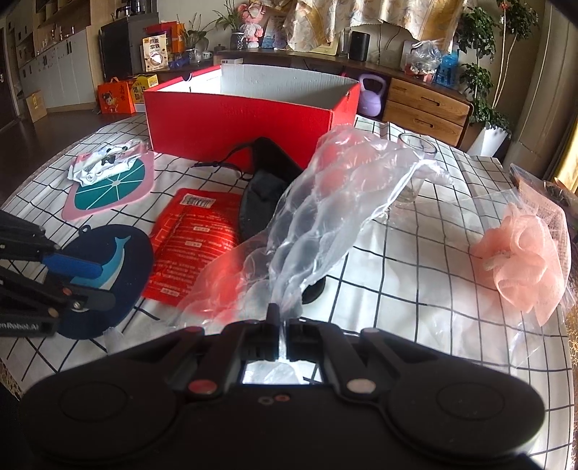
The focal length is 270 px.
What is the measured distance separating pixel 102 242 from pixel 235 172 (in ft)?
0.627

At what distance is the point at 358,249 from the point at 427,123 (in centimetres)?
148.9

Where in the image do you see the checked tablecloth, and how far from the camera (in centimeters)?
(415, 289), 23.3 centimeters

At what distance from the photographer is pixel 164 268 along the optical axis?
22.8 cm

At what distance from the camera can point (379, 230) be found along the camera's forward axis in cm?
28.4

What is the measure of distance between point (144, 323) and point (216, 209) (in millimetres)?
146

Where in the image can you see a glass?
(410, 190)

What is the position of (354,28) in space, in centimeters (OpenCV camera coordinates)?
(46.2, -142.9, 129.2)

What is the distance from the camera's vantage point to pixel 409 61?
1.221m

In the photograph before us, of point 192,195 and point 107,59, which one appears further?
point 107,59

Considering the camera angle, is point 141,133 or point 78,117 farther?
point 78,117

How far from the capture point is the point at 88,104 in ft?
6.734

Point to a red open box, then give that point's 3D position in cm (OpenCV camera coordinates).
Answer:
[253, 116], at (-3.4, -14.5, 27.6)

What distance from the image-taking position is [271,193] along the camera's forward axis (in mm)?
274

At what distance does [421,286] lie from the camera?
0.235 metres

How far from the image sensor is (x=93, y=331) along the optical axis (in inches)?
7.11

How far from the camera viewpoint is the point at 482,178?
15.67 inches

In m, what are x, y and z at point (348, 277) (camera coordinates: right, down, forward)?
(0.059, 0.028, 0.239)

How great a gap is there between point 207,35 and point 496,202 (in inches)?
90.20

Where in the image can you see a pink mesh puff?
[520, 257]

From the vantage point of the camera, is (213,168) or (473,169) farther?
(473,169)
